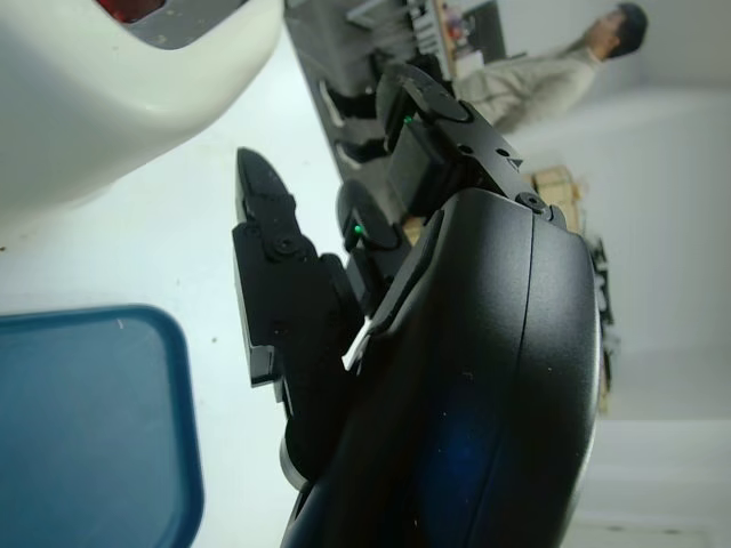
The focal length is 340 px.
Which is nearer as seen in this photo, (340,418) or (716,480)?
(340,418)

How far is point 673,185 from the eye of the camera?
9.292ft

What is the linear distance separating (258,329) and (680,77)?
3990 millimetres

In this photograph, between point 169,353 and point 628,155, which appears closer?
point 169,353

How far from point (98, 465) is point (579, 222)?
3.728 m

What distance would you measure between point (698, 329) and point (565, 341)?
412.0 cm

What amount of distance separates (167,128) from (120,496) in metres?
0.230

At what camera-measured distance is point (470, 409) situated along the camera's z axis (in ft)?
0.180

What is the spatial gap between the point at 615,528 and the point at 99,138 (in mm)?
4993

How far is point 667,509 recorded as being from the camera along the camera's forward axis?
10.354 feet

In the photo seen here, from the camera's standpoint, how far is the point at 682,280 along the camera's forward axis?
114.93 inches

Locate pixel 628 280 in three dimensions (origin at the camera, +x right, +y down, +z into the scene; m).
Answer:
(2.466, 0.097, 3.094)

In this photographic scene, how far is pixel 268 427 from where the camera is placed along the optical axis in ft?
1.079

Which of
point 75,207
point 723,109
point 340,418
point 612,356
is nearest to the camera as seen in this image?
point 340,418

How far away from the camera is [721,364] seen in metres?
2.849

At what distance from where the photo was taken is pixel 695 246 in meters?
2.841

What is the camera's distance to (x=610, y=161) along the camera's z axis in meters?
2.975

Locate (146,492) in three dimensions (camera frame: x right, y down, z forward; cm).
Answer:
(-13.4, 14.3, 21.8)

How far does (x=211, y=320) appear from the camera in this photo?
290mm

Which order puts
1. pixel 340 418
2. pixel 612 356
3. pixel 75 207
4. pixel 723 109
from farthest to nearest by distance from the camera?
pixel 612 356, pixel 723 109, pixel 75 207, pixel 340 418

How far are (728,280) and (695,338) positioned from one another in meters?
0.556

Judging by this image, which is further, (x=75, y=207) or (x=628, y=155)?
(x=628, y=155)

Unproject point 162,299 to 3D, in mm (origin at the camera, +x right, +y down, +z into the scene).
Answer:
(-143, 22, 254)
